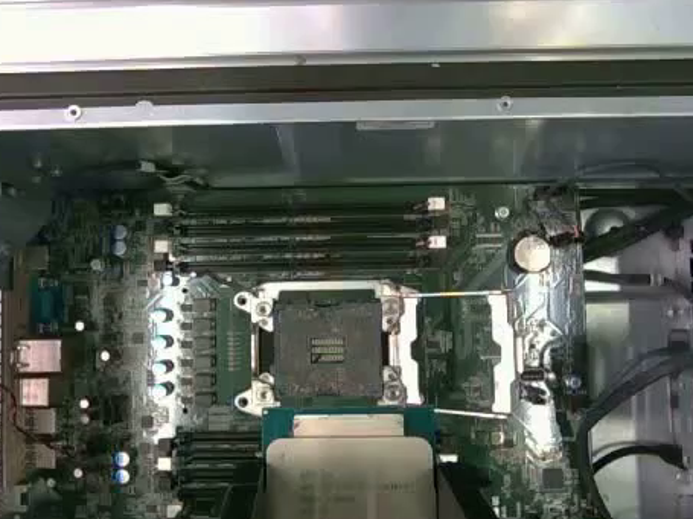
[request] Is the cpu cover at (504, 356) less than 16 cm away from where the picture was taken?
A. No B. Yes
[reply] A
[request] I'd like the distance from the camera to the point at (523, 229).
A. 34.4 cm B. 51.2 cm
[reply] A
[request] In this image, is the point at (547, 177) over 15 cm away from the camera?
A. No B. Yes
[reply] B
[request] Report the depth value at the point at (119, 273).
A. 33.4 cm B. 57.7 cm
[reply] A
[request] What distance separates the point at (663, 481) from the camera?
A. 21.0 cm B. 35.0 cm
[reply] B
